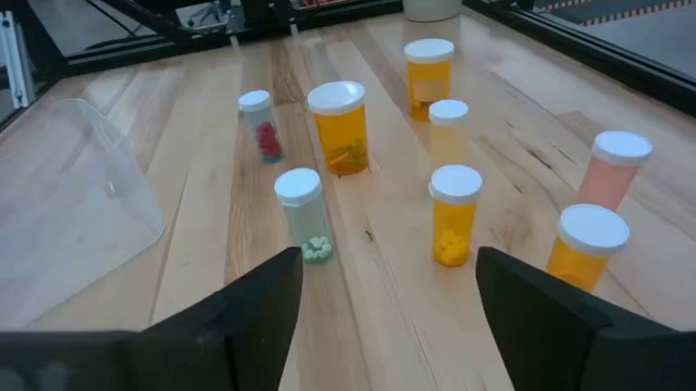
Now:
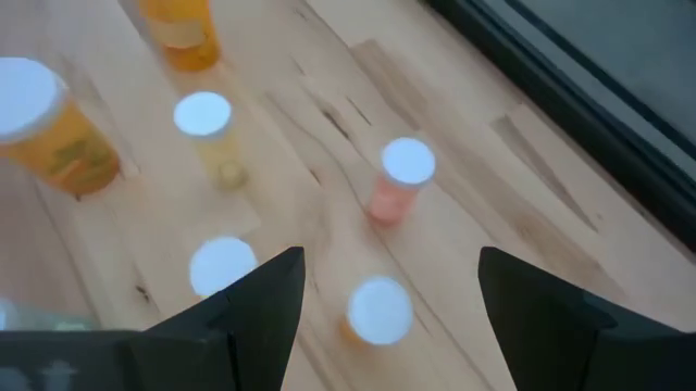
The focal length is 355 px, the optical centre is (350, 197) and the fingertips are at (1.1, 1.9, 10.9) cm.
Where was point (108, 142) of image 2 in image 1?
[366, 147]
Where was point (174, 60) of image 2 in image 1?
[416, 114]
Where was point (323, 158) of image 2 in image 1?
[527, 179]
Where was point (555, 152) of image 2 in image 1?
out of view
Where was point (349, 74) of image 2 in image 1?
[554, 130]
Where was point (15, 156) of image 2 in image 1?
[326, 130]
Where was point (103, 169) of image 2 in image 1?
[359, 161]
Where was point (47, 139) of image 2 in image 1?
[346, 121]
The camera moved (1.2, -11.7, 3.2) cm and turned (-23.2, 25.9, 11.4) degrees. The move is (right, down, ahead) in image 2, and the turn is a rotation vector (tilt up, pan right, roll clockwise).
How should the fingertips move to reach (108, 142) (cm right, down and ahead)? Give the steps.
Match in image 1: (366, 147)
Lens distortion: small
With the camera's turn undone = (366, 147) rotated by (23.2, -25.9, -11.4) degrees = (152, -19)
Parallax in y = -19 - 142 = -161 px
Pixels from centre = -19 - 197 = -216 px
Depth = (focal length * move down - pixels from centre * move ahead) / parallax = (355 * (-11.7) - (-216) * 3.2) / (-161) = (-4153.5 - (-691.2)) / (-161) = -3462.3 / (-161) = 21.5 cm
Right of the camera ~ -14.9 cm
Down from the camera ~ -3.3 cm
Offset = (right, down, depth) - fingertips = (-14.9, -3.3, 21.5) - (1.1, 1.9, 10.9) = (-16.0, -5.2, 10.6) cm
If I closed now, would that point be between the fingertips? no
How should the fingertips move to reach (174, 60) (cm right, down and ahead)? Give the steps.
Match in image 1: (416, 114)
Lens distortion: small
With the camera's turn undone = (416, 114) rotated by (23.2, -25.9, -11.4) degrees = (207, -69)
Parallax in y = -69 - 60 = -129 px
Pixels from centre = -69 - 197 = -266 px
Depth = (focal length * move down - pixels from centre * move ahead) / parallax = (355 * (-11.7) - (-266) * 3.2) / (-129) = (-4153.5 - (-851.2)) / (-129) = -3302.3 / (-129) = 25.6 cm
Right of the camera ~ -12.8 cm
Down from the camera ~ -10.0 cm
Offset = (right, down, depth) - fingertips = (-12.8, -10.0, 25.6) - (1.1, 1.9, 10.9) = (-13.9, -11.9, 14.7) cm
If I closed now, would that point be between the fingertips? no
